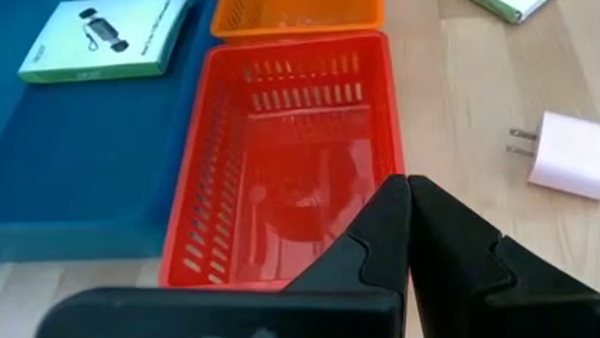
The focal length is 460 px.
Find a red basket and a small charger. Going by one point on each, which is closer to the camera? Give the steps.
Red basket: at (294, 153), depth ≈ 29.8 cm
Small charger: at (576, 154), depth ≈ 25.1 cm
Depths: 25.1 < 29.8
Answer: small charger
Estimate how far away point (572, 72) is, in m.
0.319
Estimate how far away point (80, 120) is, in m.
0.332
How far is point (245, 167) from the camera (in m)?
0.295
